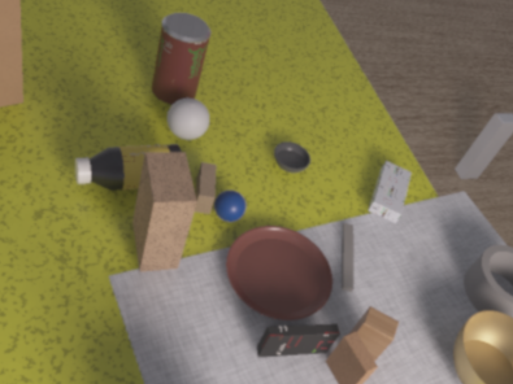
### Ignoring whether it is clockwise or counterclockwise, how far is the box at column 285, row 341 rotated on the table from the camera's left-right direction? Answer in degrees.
Roughly 9°.

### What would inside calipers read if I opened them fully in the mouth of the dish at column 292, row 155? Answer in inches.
Roughly 2.0 inches.

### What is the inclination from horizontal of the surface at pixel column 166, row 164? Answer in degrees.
Roughly 0°.

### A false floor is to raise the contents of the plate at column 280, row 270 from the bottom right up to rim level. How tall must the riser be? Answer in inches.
Roughly 0.3 inches.

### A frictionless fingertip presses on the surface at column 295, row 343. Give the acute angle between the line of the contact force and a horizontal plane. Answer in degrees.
Roughly 0°.

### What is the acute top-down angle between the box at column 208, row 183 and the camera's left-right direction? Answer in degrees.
Roughly 89°.

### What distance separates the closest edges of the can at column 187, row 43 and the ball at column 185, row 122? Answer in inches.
Roughly 1.0 inches.

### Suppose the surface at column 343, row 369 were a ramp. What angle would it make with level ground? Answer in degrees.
Roughly 90°.

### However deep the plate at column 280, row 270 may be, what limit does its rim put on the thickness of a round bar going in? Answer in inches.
Roughly 5.1 inches.

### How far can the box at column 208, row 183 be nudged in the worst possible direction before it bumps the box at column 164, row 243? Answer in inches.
Roughly 1.5 inches.

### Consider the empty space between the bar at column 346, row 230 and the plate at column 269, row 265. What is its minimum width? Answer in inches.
Roughly 0.6 inches.

